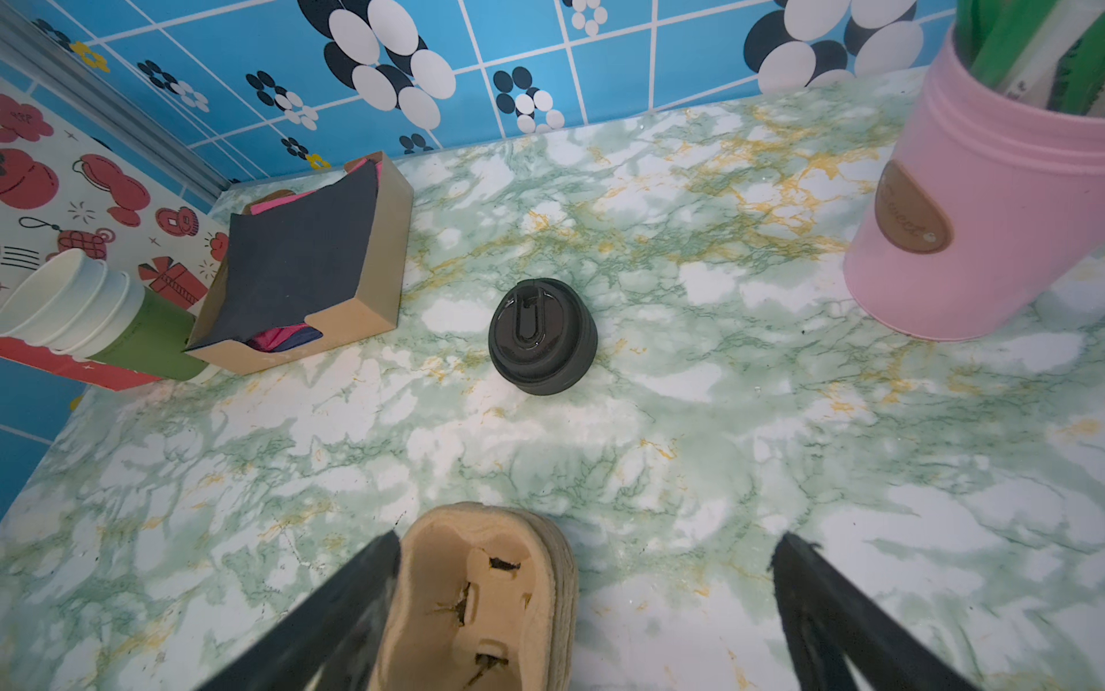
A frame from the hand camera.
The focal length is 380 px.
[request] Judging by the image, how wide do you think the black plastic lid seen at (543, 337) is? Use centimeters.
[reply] 8.7 cm
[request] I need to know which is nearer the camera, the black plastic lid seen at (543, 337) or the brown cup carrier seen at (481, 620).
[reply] the brown cup carrier
